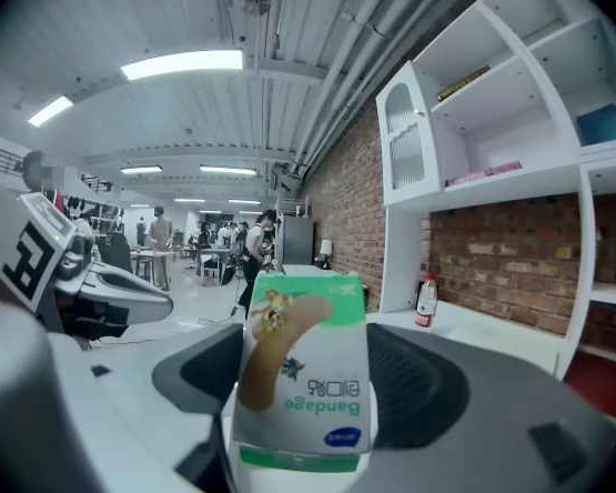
- The box near (x=303, y=371) — depth?
[A] 15.9 centimeters
[B] 7.3 centimeters
- B
- Camera-to-spot at pixel (x=415, y=277) range?
[A] 78.6 centimeters
[B] 37.6 centimeters
- A
- Which is at less depth: the spot at pixel (x=313, y=303) or the spot at pixel (x=222, y=320)?
[A] the spot at pixel (x=222, y=320)
[B] the spot at pixel (x=313, y=303)
- B
- is the spot at pixel (x=197, y=297) further away than 540 centimeters from cam
[A] No
[B] Yes
- A
- If I drew a straight line from the spot at pixel (x=222, y=320) to the box near (x=303, y=371), how long would it be?
[A] 109.5 centimeters
[B] 162.5 centimeters
[C] 241.1 centimeters
[D] 73.8 centimeters
- C
- Would the spot at pixel (x=308, y=90) be more than 86 centimeters from the camera in this shot?
[A] Yes
[B] No
- A
- Can you estimate how far the spot at pixel (x=356, y=114) is from the spot at pixel (x=236, y=362)?
[A] 221.5 centimeters
[B] 453.9 centimeters
- A
- Tell me the distance between the spot at pixel (x=308, y=90) and the spot at pixel (x=415, y=277).
[A] 227.5 centimeters
[B] 125.4 centimeters
- A
